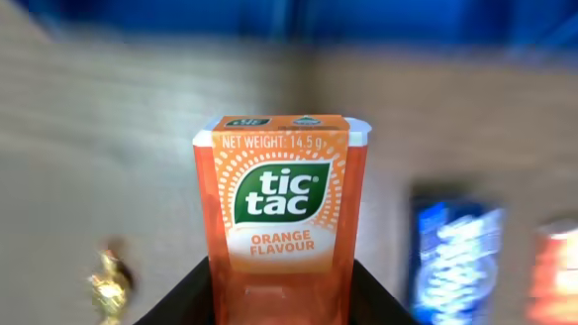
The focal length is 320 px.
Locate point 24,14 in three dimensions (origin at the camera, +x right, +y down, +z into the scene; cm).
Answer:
(-13.2, -7.4, 15.3)

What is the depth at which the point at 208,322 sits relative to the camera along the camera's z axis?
8.2cm

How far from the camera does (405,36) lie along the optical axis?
0.548 ft

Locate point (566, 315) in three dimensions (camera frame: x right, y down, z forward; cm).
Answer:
(17.2, 9.5, 20.7)

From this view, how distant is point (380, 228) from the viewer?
186 mm

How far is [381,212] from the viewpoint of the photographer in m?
0.185

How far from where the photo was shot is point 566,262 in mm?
200

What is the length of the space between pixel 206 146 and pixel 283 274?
3.4cm

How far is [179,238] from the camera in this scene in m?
0.179

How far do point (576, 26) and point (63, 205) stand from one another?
11.47 inches

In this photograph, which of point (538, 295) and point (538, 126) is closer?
point (538, 126)

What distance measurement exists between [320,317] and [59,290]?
177 millimetres

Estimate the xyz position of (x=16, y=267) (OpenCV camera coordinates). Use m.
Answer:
(-0.156, 0.060, 0.175)

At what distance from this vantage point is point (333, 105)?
0.172m

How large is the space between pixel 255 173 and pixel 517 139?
17.8cm

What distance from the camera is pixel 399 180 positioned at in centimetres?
18.2

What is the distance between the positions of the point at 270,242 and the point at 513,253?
0.621 feet

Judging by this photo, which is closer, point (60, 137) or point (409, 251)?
point (60, 137)

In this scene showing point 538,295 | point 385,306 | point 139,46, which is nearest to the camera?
point 385,306

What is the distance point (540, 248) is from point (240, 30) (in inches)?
8.43

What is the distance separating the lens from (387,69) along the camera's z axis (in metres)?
0.170

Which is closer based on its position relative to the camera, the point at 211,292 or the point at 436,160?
the point at 211,292

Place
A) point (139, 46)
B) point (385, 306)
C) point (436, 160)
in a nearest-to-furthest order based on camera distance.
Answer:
point (385, 306) → point (139, 46) → point (436, 160)
